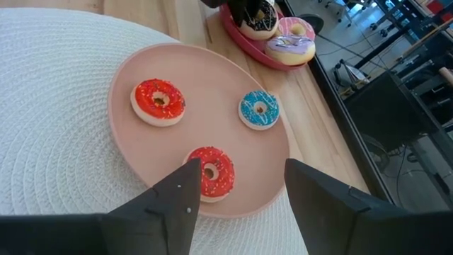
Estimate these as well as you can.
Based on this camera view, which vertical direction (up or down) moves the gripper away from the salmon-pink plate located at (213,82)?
down

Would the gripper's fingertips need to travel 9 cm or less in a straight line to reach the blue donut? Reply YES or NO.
NO

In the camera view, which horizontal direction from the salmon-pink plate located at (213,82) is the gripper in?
right

